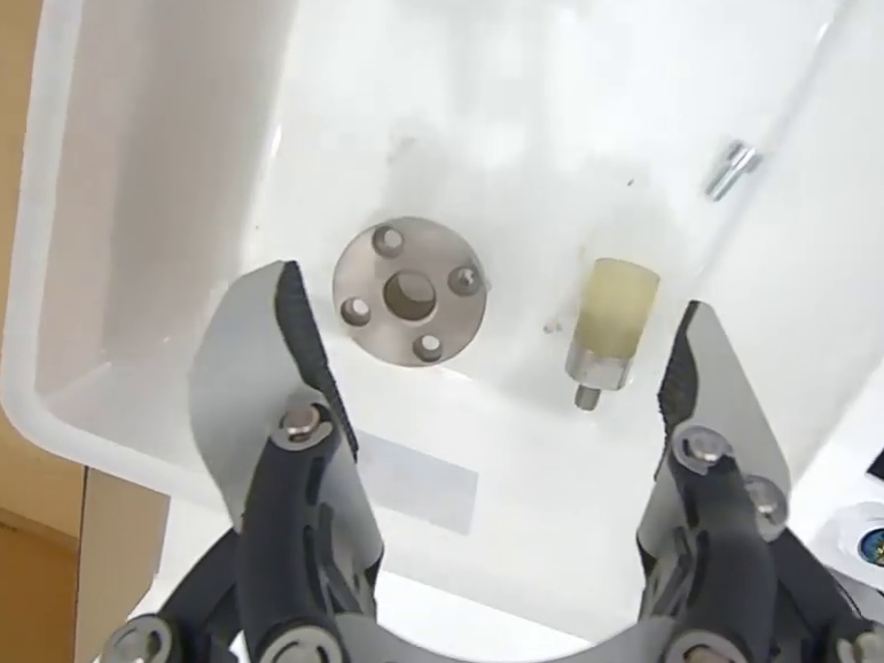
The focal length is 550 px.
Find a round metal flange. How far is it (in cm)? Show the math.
Pixel: (407, 283)
Edge pixels: (383, 223), (437, 363)
Span in pixels = √((437 - 383)² + (363 - 223)²) = 150 px
Physical span ≈ 5.3 cm
Distance from the camera = focal length · physical span / span in pixels = 550 · 5.3 / 150 = 19.4 cm
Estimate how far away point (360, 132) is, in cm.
20.3
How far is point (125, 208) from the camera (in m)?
0.14
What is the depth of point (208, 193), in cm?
17.9
